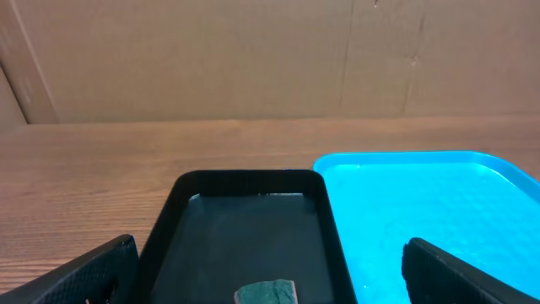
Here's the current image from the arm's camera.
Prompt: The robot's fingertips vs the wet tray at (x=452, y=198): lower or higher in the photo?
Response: lower

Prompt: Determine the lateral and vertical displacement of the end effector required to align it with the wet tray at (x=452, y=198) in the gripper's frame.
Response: 24.5cm to the right, 14.4cm down

